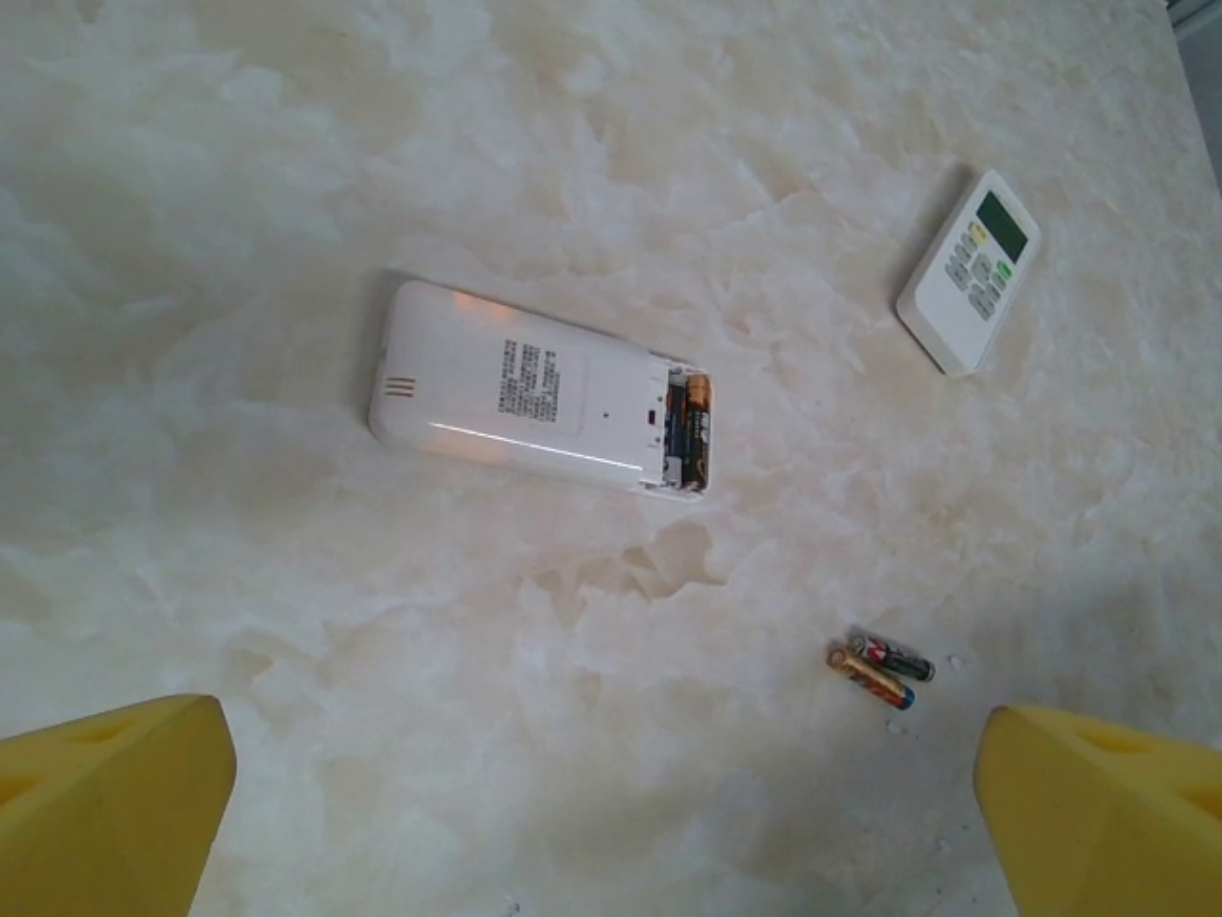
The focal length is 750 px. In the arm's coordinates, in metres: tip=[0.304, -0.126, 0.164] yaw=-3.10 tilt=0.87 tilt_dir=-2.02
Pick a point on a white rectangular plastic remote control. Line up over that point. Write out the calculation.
White rectangular plastic remote control: pixel (537, 392)
Spot straight below the gripper: (350, 706)
Offset right in the picture ≈ 0.047 m
Offset up in the picture ≈ 0.101 m
Picture right, in the arm's axes = (cos(yaw), sin(yaw)) = (cos(-3.10), sin(-3.10)) = (-0.999, -0.042)
Picture up, in the arm's axes = (-sin(yaw), cos(yaw)) = (0.042, -0.999)
Move = offset right * picture right + offset up * picture up = 0.047 * (-0.999, -0.042) + 0.101 * (0.042, -0.999) = (-0.043, -0.103) m
Goal = tip + move = (0.304, -0.126) + (-0.043, -0.103) = (0.261, -0.229) m
Length of the move = sqrt((-0.043)^2 + (-0.103)^2) = 0.112 m
Lined up before the move (within 0.02 m)? 0.112 >= 0.02, so no
